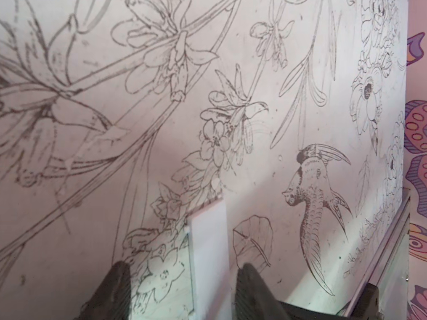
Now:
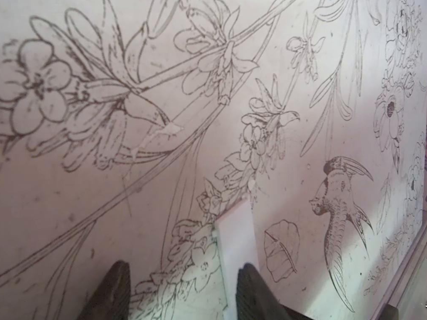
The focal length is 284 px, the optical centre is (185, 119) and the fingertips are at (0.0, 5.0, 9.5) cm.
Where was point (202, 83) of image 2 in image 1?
[150, 79]
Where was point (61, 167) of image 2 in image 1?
out of view
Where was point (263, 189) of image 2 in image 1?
[229, 186]
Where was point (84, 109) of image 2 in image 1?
out of view
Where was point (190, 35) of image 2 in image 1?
[132, 26]
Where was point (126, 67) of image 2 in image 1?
[51, 67]
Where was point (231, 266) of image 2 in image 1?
[201, 269]
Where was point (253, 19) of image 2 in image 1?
[209, 5]
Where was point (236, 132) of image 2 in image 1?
[194, 130]
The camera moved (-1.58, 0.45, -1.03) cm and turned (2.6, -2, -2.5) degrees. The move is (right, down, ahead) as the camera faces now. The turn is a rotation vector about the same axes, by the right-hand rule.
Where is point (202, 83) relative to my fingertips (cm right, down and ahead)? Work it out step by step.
In image 1: (150, 79)
Lens distortion: small
Without the rotation = (150, 79) rotated by (-2.6, 2, 2.5) degrees = (162, 91)
Shift in x = 162 − 202 = -40 px
Pixels from centre = 162 − 185 = -23 px
Depth = (focal length × move right − pixels from centre × move ahead) ÷ shift = (284 × (-1.58) − (-23) × (-1.03)) ÷ (-40) = (-448.72 − 23.69) ÷ (-40) = -472.41 ÷ (-40) = 11.8 cm
Right of the camera = (x − centre x) × depth ÷ focal length = (202 − 185) × 11.8 ÷ 284 = 0.7 cm
Down from the camera = (y − centre y) × depth ÷ focal length = (83 − 119) × 11.8 ÷ 284 = -1.5 cm
Offset = (right, down, depth) − fingertips = (0.7, -1.5, 11.8) − (0.0, 5.0, 9.5) = (0.7, -6.5, 2.3) cm
Is that point where the fingertips would close? no
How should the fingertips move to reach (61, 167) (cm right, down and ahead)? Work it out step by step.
In image 1: out of view, so can't triangulate
Estimated depth ≈ 8.3 cm
Right of the camera = (x − centre x) × depth ÷ focal length = (61 − 185) × 8.3 ÷ 284 = -3.6 cm
Down from the camera = (y − centre y) × depth ÷ focal length = (167 − 119) × 8.3 ÷ 284 = 1.4 cm
Offset = (right, down, depth) − fingertips = (-3.6, 1.4, 8.3) − (0.0, 5.0, 9.5) = (-3.6, -3.6, -1.2) cm
Is that point where the fingertips would close? no
